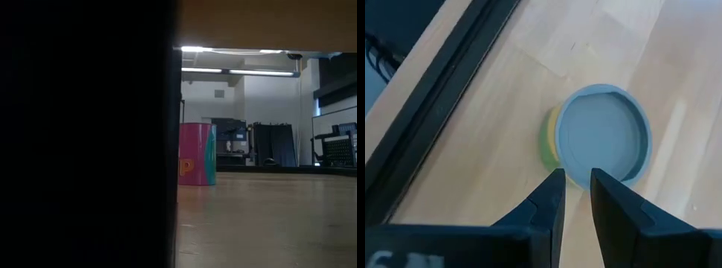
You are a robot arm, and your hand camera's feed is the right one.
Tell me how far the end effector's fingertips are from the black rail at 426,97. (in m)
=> 0.08 m.
